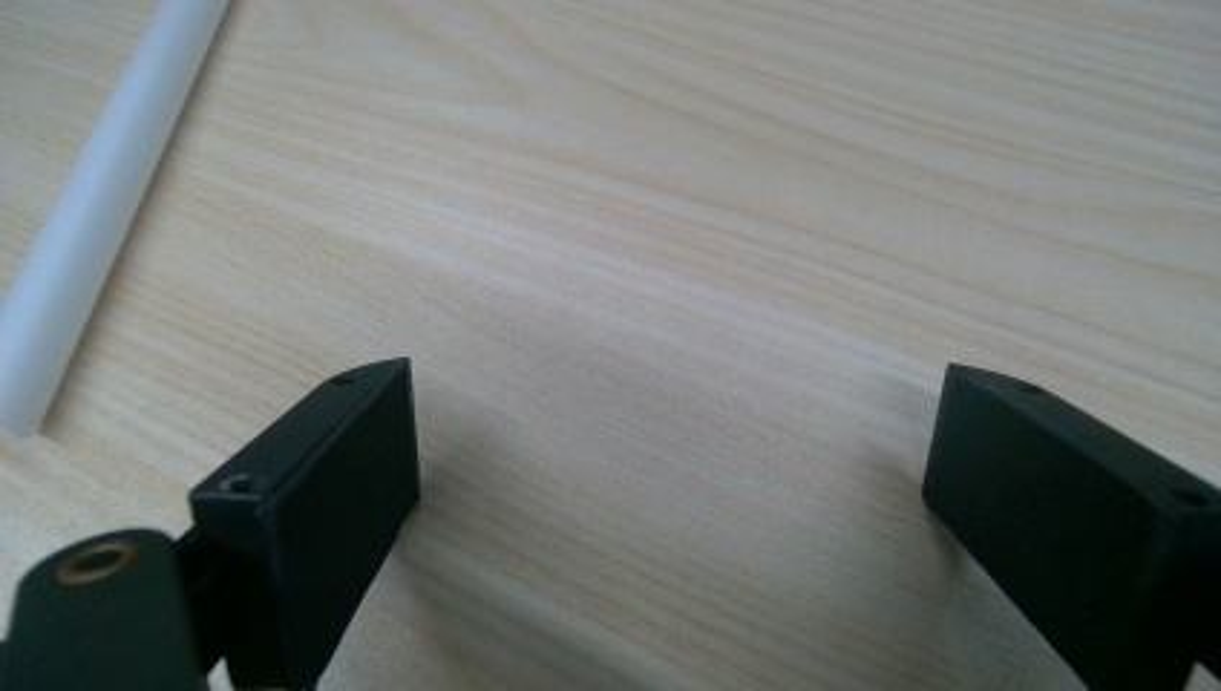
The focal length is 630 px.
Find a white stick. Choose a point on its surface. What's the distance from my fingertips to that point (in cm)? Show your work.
Where the fingertips would meet: pixel (658, 381), depth ≈ 11.2 cm
White stick: pixel (56, 286), depth ≈ 11.3 cm
Ahead = object depth - fingertip depth = 11.3 - 11.2 = 0.1 cm
Right of the fingertips ≈ -11.0 cm
Down from the fingertips ≈ -1.7 cm
Total distance = √(ahead² + right² + down²) = √(0.1² + (-11.0)² + (-1.7)²) = 11.1 cm
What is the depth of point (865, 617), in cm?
9.4
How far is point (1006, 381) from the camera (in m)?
0.08
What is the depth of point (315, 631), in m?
0.06
